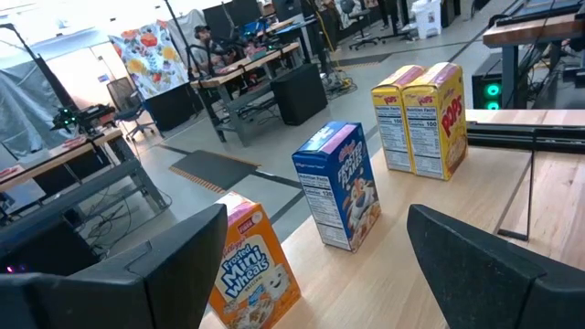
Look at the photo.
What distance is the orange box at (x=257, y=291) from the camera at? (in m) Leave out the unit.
0.248

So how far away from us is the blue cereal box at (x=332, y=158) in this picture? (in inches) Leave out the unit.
10.5

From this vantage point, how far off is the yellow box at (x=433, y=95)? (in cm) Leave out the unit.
31.8

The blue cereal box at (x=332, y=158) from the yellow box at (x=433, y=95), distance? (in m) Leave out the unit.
0.145

